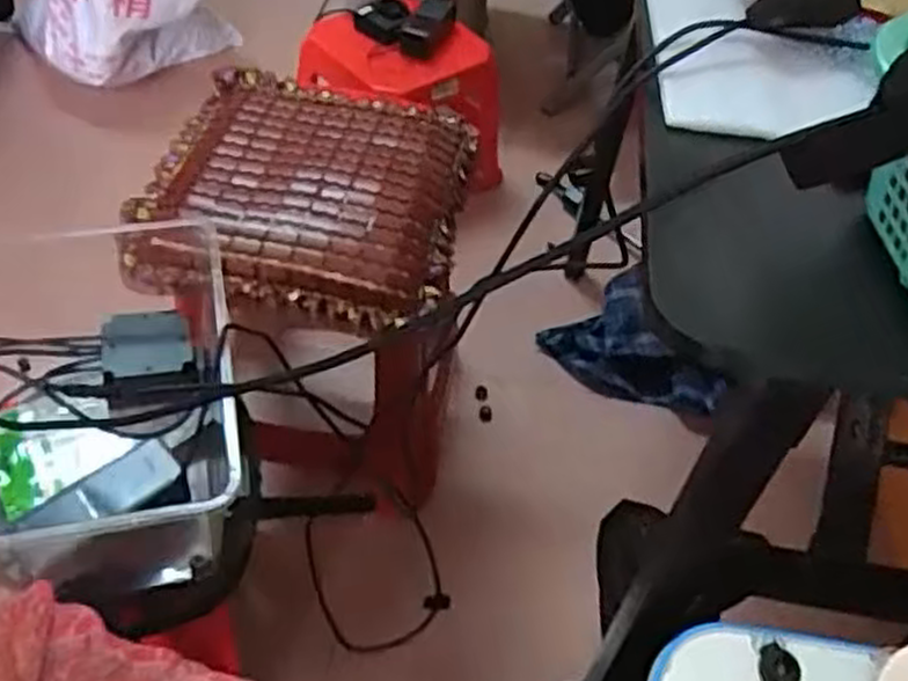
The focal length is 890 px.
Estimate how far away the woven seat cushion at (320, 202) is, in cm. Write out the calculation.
Edges: (124, 201), (452, 268)
Actual span ≈ 35.2 cm
Span in the image = √((452 − 124)² + (268 − 201)²) = 335 px
Distance = focal length × actual span / span in the image = 890 × 35.2 / 335 = 93.5 cm
